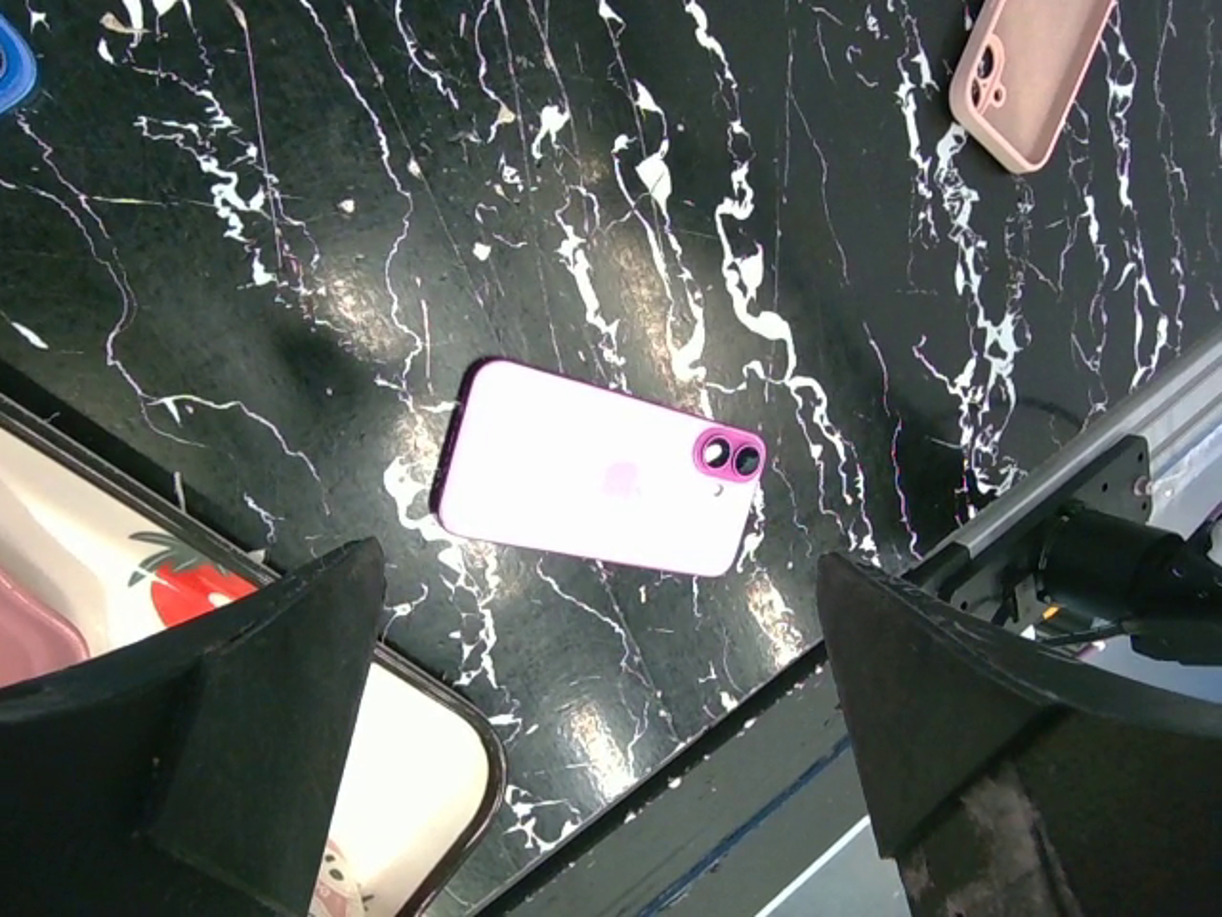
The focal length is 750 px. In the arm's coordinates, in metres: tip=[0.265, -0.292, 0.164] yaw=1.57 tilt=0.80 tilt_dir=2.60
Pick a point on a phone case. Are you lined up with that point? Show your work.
Phone case: pixel (1020, 71)
Spot straight below the gripper: (416, 442)
Offset right in the image: about 0.311 m
Offset up in the image: about 0.174 m
Image right, in the arm's axes = (cos(yaw), sin(yaw)) = (cos(1.57), sin(1.57)) = (0.001, 1.000)
Image up, in the arm's axes = (-sin(yaw), cos(yaw)) = (-1.000, 0.001)
Move = offset right * image right + offset up * image up = 0.311 * (0.001, 1.000) + 0.174 * (-1.000, 0.001) = (-0.174, 0.311) m
Goal = tip + move = (0.265, -0.292) + (-0.174, 0.311) = (0.091, 0.019) m
Length of the move = sqrt((-0.174)^2 + 0.311^2) = 0.356 m
Lined up (within 0.02 m)? 0.356 >= 0.02, so no
